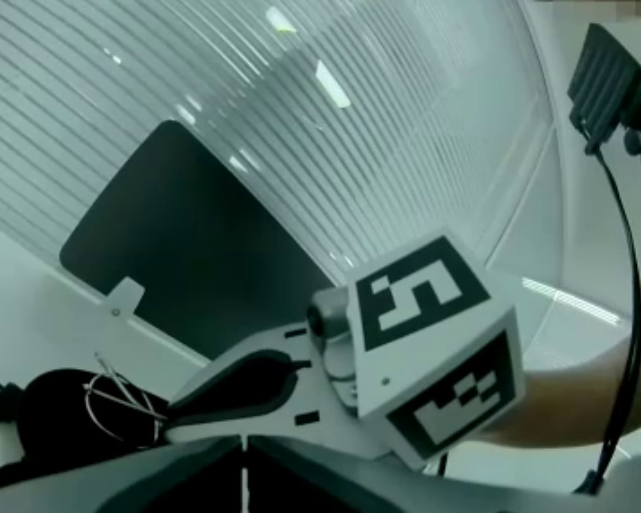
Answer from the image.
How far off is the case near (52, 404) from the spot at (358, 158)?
51.9 cm

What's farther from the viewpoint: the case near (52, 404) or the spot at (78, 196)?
the spot at (78, 196)

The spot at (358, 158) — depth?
48.7 cm

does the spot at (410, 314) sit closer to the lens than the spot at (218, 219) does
yes

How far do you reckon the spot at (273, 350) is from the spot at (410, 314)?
8.8 cm

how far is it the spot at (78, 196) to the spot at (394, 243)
55.6 cm

